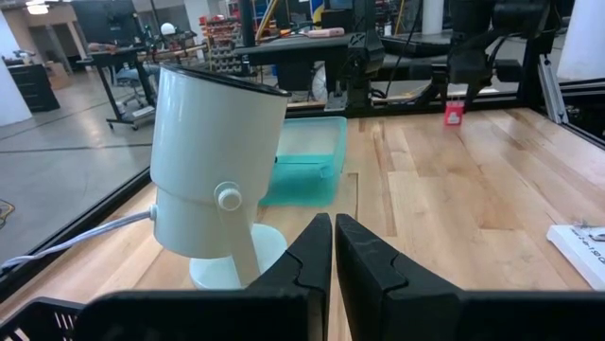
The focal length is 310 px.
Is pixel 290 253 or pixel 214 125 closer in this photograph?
pixel 290 253

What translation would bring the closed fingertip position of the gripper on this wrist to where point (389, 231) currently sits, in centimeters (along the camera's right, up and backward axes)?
(9.3, -5.2, -26.3)

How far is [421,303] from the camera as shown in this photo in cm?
4.5

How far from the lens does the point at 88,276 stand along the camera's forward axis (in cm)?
36.1

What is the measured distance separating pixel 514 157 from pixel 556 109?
0.648 feet

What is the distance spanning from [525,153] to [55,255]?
2.308ft

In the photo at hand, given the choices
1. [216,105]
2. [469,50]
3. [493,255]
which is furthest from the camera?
[469,50]

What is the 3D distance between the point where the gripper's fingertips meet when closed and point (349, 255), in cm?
2.8

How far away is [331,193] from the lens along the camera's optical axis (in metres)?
0.45

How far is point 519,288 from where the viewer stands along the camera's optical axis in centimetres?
28.7

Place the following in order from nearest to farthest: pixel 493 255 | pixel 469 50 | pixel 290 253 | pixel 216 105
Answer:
pixel 290 253, pixel 216 105, pixel 493 255, pixel 469 50

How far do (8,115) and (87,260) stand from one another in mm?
4788

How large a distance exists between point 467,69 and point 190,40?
3.61 metres

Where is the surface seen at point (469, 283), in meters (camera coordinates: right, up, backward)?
(0.160, -0.108, -0.297)

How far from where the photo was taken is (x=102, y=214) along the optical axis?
1.440 ft

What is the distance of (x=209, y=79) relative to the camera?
21.5cm

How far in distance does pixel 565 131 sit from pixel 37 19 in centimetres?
546.2

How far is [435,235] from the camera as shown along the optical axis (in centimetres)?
36.0

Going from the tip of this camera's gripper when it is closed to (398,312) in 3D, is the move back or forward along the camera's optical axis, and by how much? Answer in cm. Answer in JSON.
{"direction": "back", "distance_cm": 5.7}

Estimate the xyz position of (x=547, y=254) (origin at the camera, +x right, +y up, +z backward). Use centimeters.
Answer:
(25.4, -8.5, -31.7)

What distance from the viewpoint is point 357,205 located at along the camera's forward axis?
0.43m

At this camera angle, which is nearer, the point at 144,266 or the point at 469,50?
the point at 144,266

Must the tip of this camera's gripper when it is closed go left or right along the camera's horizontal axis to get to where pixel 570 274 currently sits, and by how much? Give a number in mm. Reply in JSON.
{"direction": "right", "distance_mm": 247}

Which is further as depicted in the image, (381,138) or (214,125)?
(381,138)

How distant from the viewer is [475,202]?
403 mm

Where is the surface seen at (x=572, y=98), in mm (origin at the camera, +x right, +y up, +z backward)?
(562, 156, -637)

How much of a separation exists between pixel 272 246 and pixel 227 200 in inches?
5.58
